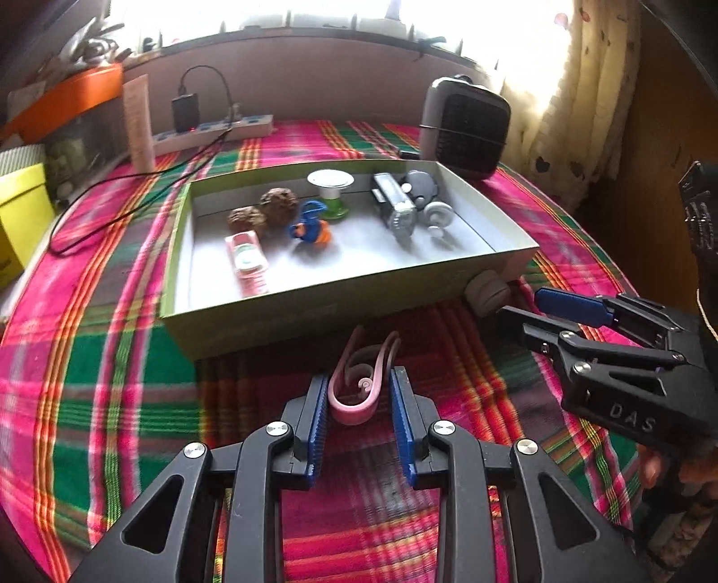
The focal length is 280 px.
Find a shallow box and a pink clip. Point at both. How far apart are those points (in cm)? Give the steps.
Shallow box: pixel (367, 276), depth ≈ 12.5 cm
Pink clip: pixel (352, 371), depth ≈ 12.0 cm
Difference across the image ≈ 4.3 cm
Depth difference = 12.5 - 12.0 = 0.5 cm
Total distance = √(difference across the image² + depth difference²) = √(4.3² + 0.5²) = 4.3 cm
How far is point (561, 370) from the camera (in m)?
0.092
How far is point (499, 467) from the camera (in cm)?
6.1
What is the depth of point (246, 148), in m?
0.320
